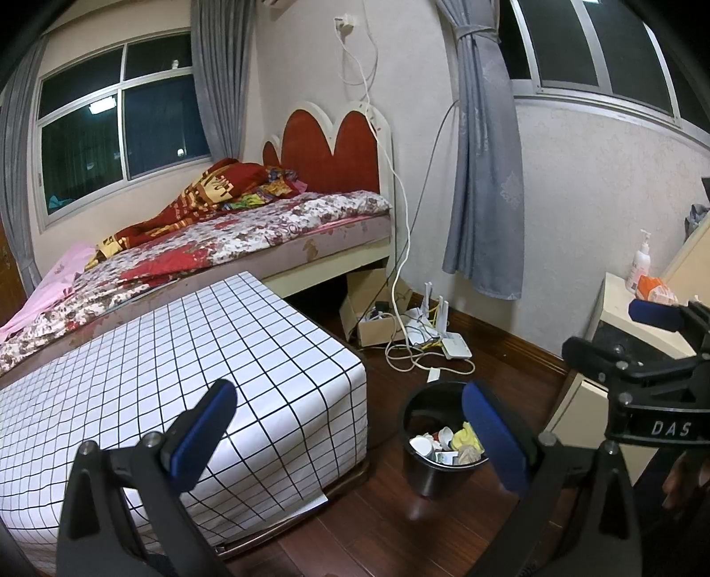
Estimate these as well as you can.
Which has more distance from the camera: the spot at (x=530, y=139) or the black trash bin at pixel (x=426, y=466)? The spot at (x=530, y=139)
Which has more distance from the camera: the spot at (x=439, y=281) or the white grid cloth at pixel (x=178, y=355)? The spot at (x=439, y=281)
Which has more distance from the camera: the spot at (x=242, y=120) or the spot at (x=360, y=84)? The spot at (x=242, y=120)
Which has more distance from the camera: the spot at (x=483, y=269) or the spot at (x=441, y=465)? The spot at (x=483, y=269)
